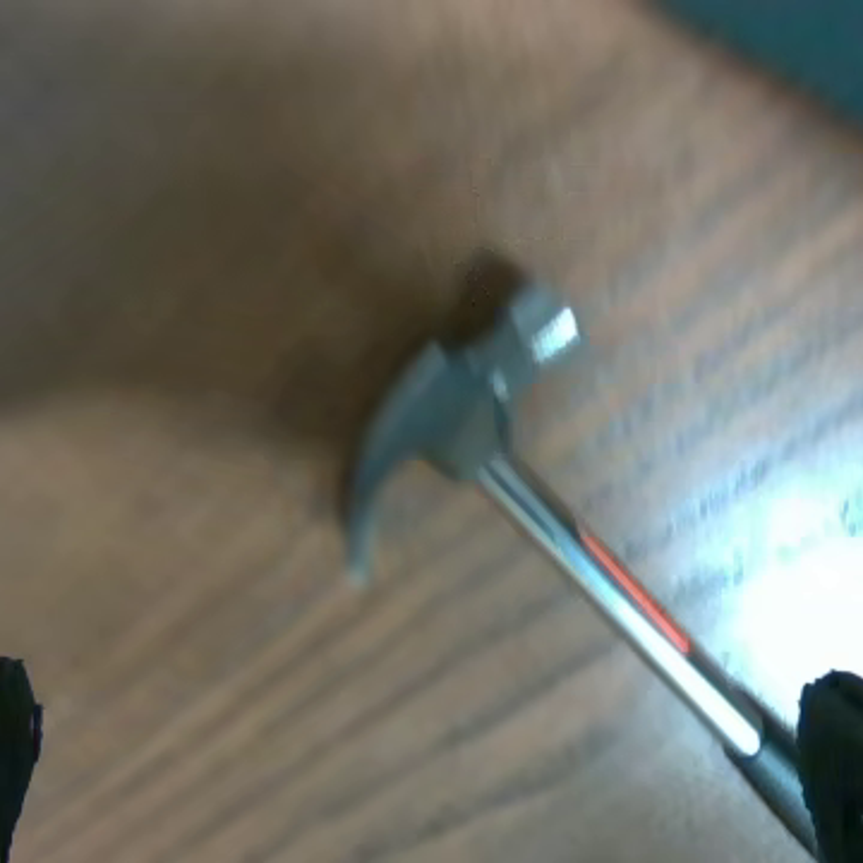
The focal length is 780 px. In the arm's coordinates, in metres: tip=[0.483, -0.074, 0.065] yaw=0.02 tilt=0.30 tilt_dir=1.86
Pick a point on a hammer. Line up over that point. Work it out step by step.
Hammer: pixel (442, 418)
Where the gripper would land: (446, 534)
Offset right in the picture ≈ 0.000 m
Offset up in the picture ≈ 0.026 m
Picture right, in the arm's axes = (cos(yaw), sin(yaw)) = (cos(0.02), sin(0.02)) = (1.000, 0.020)
Picture up, in the arm's axes = (-sin(yaw), cos(yaw)) = (-0.020, 1.000)
Move = offset right * picture right + offset up * picture up = 0.000 * (1.000, 0.020) + 0.026 * (-0.020, 1.000) = (-0.001, 0.026) m
Goal = tip + move = (0.483, -0.074) + (-0.001, 0.026) = (0.482, -0.048) m
Length of the move = sqrt((-0.001)^2 + 0.026^2) = 0.026 m
Lined up before moving (within 0.02 m)? 0.026 >= 0.02, so no
